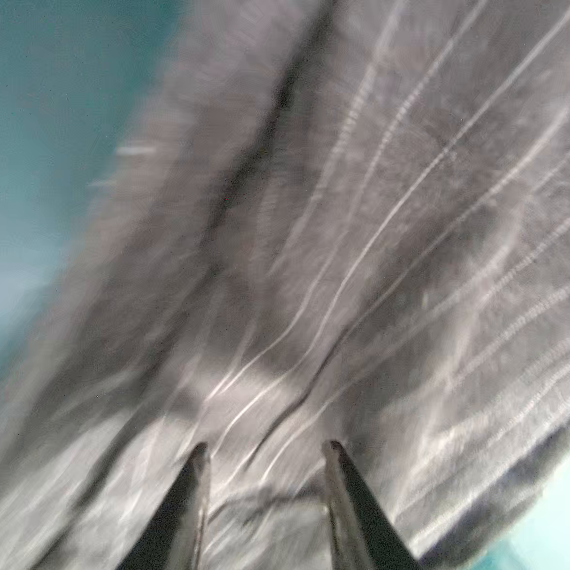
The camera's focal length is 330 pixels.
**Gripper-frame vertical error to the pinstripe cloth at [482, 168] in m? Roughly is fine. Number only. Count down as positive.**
-0.08

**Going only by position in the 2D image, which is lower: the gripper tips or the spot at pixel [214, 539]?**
the spot at pixel [214, 539]

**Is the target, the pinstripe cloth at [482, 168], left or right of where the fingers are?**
right

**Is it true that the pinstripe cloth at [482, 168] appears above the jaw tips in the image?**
yes

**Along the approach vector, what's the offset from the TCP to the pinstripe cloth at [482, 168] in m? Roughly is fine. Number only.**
0.02

